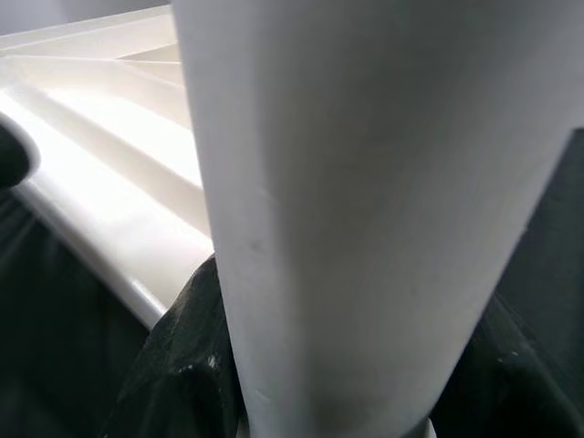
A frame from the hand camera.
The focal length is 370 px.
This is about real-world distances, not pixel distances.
Query: What's the straight distance from the spot at (262, 372) over to the spot at (369, 410)?
Result: Roughly 0.017 metres.
Query: Need depth of the spot at (131, 375) from the camera.
Result: Roughly 0.057 metres.
Query: Depth estimate for the spot at (262, 372), please.
Result: Roughly 0.058 metres.
